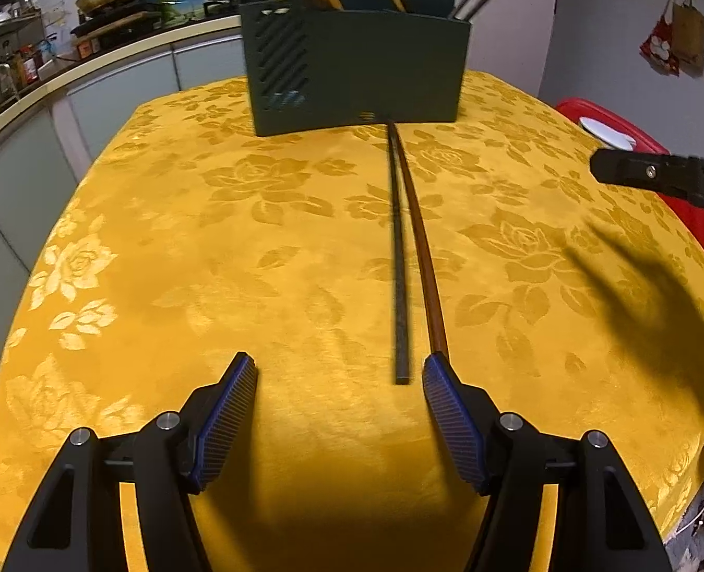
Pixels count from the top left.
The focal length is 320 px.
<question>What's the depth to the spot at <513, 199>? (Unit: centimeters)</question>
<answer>21.1 cm</answer>
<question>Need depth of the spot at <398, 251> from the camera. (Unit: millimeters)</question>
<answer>170 mm</answer>
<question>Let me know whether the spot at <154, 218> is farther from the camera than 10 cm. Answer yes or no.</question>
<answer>yes</answer>
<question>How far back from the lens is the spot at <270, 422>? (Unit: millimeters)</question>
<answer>112 mm</answer>
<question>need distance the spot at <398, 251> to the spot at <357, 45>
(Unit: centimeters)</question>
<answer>18.9 cm</answer>
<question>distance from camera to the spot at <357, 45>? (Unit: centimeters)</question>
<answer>21.5 cm</answer>
